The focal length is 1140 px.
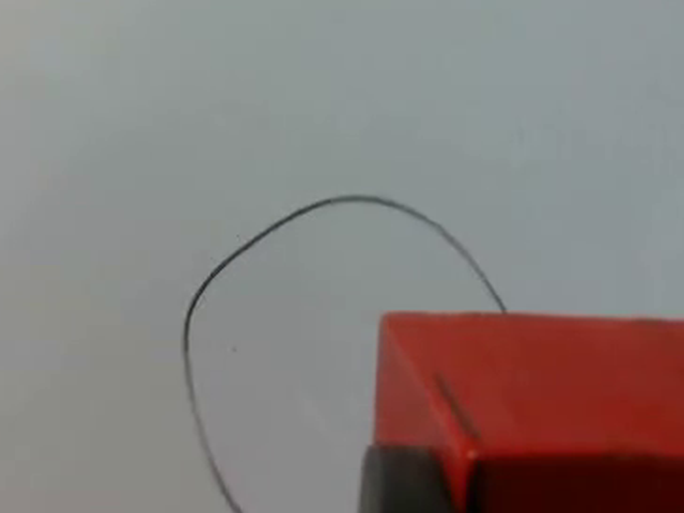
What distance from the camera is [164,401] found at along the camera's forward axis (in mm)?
339

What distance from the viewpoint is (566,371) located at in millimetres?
142

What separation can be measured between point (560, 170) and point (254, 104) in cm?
10.5

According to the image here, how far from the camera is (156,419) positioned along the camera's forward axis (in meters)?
0.34

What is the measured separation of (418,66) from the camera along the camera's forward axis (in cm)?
39.4

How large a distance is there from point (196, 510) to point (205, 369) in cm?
4.1

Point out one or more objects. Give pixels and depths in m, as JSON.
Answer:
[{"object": "hand-drawn black circle", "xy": [269, 361], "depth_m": 0.349}]

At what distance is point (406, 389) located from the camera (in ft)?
0.47

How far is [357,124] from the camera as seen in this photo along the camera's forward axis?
38.2 centimetres

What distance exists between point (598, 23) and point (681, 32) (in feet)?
0.10

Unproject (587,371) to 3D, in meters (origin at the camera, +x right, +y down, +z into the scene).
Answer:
(0.029, 0.014, 0.143)

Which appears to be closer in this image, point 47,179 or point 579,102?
point 47,179

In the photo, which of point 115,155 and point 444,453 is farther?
point 115,155

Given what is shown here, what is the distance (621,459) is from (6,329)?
25.8cm

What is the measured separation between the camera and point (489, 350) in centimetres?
15.2

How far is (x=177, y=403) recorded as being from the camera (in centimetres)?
34.0

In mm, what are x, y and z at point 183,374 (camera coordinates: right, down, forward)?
(-48, 36, 343)

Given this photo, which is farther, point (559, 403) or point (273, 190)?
point (273, 190)
